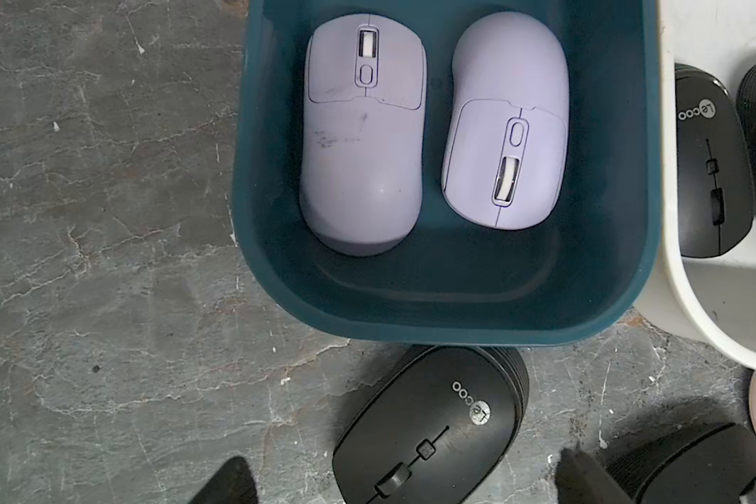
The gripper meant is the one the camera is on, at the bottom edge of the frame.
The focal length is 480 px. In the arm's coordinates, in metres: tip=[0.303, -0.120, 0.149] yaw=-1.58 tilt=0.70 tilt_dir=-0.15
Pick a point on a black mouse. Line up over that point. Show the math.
Black mouse: pixel (426, 443)
Spot straight below the gripper: (377, 408)
Gap right in the picture: about 0.020 m
Gap up in the picture: about -0.013 m
Picture right, in the arm's axes = (cos(yaw), sin(yaw)) = (cos(-1.58), sin(-1.58)) = (-0.009, -1.000)
Picture up, in the arm's axes = (-sin(yaw), cos(yaw)) = (1.000, -0.009)
Move = gap right * picture right + gap up * picture up = 0.020 * (-0.009, -1.000) + (-0.013) * (1.000, -0.009) = (-0.013, -0.020) m
Target = tip + move = (0.303, -0.120) + (-0.013, -0.020) = (0.290, -0.140) m
Length of the move = sqrt((-0.013)^2 + (-0.020)^2) = 0.024 m
Lined up before moving (within 0.02 m)? 0.024 >= 0.02, so no
